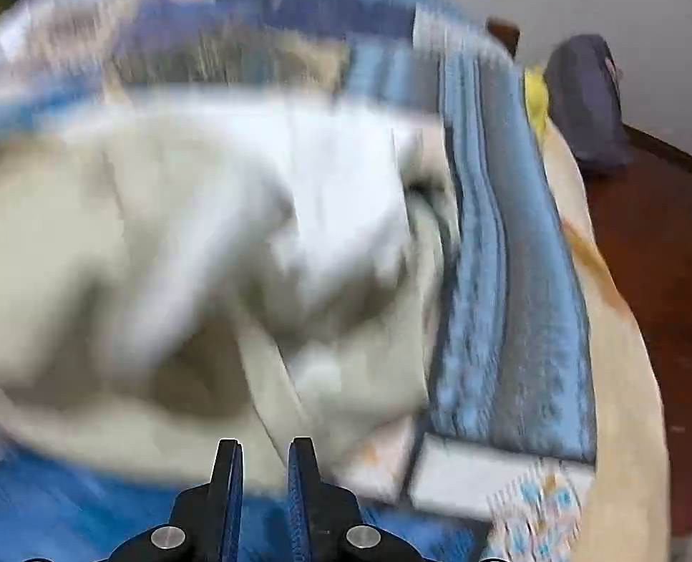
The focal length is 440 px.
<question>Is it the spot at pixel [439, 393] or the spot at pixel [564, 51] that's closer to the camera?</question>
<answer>It looks like the spot at pixel [439, 393] is nearer.</answer>
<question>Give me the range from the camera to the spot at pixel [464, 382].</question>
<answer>196 mm, roughly.</answer>
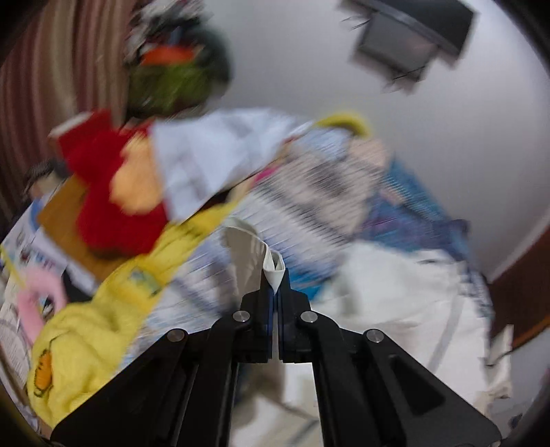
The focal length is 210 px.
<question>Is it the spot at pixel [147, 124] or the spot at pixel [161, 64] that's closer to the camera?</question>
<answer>It looks like the spot at pixel [147, 124] is nearer.</answer>
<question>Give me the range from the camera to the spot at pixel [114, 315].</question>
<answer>171 mm, roughly.</answer>
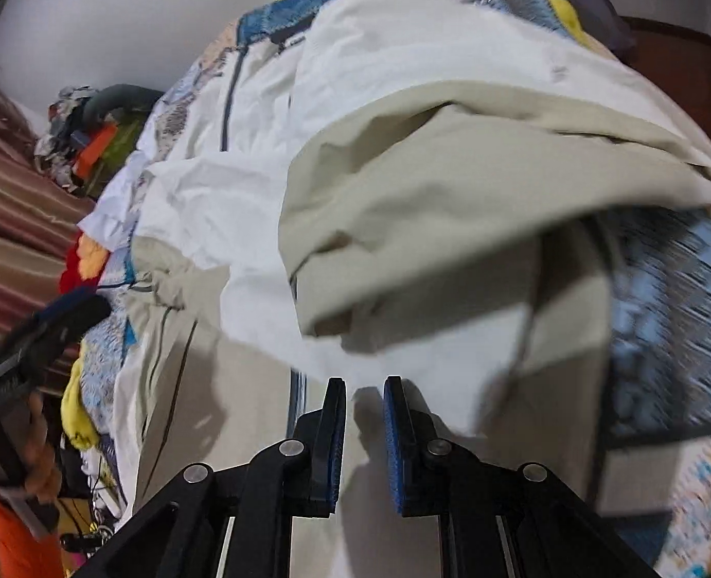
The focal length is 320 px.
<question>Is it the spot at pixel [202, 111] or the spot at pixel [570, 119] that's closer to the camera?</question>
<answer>It looks like the spot at pixel [570, 119] is nearer.</answer>
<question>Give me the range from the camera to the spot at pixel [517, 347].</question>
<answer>104 mm, roughly.</answer>
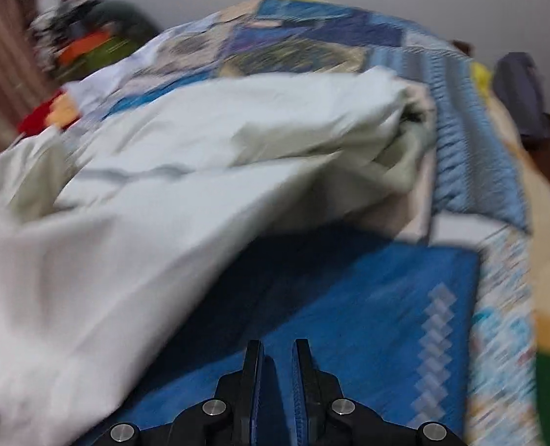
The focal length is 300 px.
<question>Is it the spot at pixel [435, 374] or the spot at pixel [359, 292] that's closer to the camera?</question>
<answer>It looks like the spot at pixel [435, 374] is nearer.</answer>
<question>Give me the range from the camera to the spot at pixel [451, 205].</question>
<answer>196 mm, roughly.</answer>
